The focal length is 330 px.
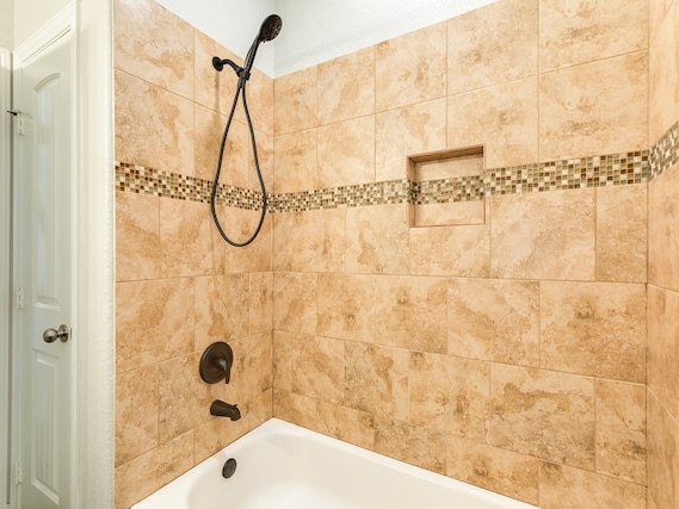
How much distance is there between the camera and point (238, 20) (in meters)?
1.54

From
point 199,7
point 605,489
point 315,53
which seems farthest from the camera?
point 315,53

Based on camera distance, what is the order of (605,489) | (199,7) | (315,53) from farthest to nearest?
(315,53) → (199,7) → (605,489)

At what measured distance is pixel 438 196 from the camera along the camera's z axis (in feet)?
4.57

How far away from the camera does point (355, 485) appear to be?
1.46 metres

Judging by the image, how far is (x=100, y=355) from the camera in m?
1.06

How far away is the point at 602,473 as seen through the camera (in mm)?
1078

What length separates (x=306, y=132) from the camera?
1.65 meters

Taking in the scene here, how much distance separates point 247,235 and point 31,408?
3.99 ft

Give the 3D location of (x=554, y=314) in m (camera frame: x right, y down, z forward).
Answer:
(0.74, 0.21, 1.14)

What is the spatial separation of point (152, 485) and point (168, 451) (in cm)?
11

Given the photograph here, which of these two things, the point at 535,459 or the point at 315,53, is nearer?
the point at 535,459

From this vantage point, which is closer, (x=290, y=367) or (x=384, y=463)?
(x=384, y=463)

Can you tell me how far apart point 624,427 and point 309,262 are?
1.31 metres

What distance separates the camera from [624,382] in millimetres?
1056

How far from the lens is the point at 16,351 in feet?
4.83

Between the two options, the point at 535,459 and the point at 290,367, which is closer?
the point at 535,459

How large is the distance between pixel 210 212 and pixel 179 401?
30.3 inches

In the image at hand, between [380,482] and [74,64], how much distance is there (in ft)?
6.56

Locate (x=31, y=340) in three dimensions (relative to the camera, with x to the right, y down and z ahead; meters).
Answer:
(-1.36, 0.38, 1.42)

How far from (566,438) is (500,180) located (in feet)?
3.01

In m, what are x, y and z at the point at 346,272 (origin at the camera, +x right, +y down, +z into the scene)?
(0.03, 0.08, 1.54)

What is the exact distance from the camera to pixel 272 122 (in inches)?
69.2
